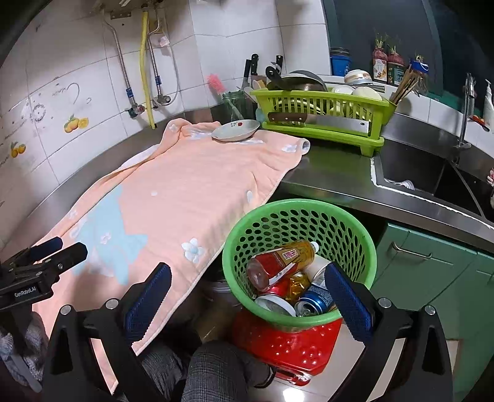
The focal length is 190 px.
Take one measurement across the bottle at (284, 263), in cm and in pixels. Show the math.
Actual span ≈ 5.9 cm
Edge pixels: (276, 248), (291, 275)
Span in pixels = √((291 - 276)² + (275 - 248)²) = 31 px
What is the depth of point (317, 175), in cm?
42.0
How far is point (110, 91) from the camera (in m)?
0.462
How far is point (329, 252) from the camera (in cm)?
41.8
